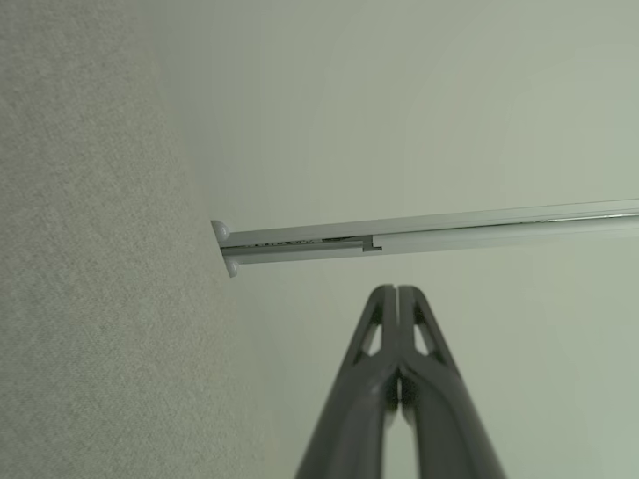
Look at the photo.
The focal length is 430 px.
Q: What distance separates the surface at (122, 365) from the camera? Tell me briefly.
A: Depth: 9.3 inches.
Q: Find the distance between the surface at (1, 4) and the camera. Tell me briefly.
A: That's 8.0 inches.
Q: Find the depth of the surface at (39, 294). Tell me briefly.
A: Its depth is about 7.7 inches.
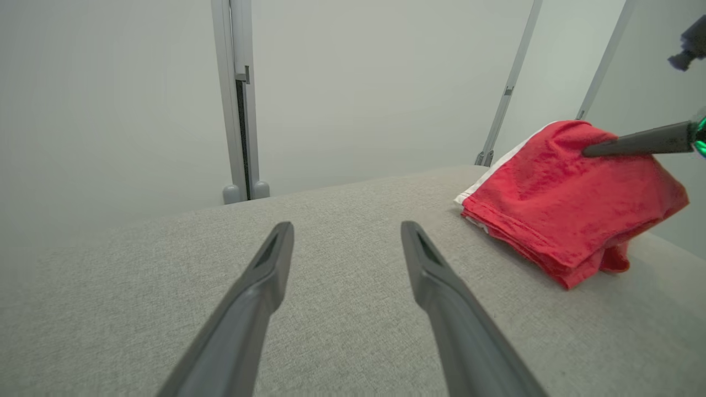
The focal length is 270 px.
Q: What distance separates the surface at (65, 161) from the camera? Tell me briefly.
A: Depth: 18.1 inches.
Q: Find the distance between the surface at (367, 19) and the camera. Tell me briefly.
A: That's 25.2 inches.
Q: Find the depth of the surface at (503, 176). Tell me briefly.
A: Its depth is about 13.0 inches.
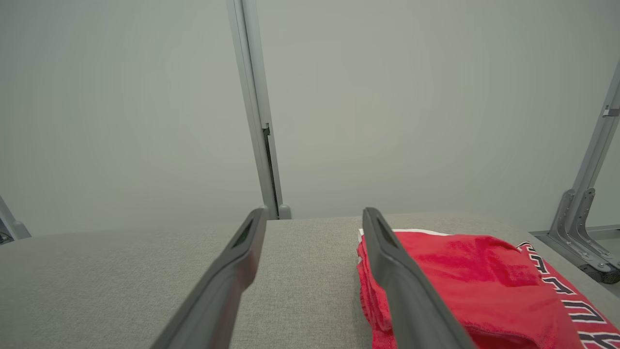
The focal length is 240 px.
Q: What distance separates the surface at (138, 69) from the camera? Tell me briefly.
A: Depth: 25.4 inches.
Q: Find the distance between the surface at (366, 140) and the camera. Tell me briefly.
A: That's 27.3 inches.
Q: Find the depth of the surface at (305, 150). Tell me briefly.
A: Its depth is about 28.0 inches.
